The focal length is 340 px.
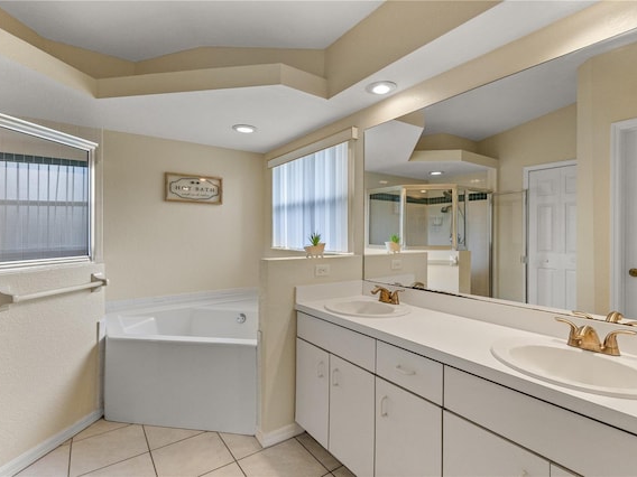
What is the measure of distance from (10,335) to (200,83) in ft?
5.77

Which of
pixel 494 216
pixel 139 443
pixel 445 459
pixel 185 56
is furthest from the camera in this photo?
pixel 185 56

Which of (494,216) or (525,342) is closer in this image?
(525,342)

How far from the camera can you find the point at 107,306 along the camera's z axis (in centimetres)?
284

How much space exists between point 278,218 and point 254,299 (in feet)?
2.83

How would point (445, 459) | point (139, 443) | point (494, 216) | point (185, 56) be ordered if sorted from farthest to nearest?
point (185, 56) → point (139, 443) → point (494, 216) → point (445, 459)

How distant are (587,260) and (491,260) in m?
0.39

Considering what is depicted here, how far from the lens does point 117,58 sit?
8.76 feet

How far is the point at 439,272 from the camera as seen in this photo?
75.0 inches

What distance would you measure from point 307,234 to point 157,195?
141cm

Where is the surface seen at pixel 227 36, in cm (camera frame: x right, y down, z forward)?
(-64, -142, 238)

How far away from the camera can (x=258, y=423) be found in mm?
2098

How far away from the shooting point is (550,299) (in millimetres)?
1419

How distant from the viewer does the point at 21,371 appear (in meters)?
1.86

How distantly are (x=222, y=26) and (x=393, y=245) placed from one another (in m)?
1.85

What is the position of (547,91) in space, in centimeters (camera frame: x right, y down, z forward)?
(100, -64, 145)

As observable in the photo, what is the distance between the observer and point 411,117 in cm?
202

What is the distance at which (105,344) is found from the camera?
2.32 metres

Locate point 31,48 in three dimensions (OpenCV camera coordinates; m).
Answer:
(-1.52, -1.01, 1.82)

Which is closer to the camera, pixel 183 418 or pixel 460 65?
pixel 460 65

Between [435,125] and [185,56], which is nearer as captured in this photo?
[435,125]

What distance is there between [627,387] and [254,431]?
1.91 m

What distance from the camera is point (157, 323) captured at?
2848mm
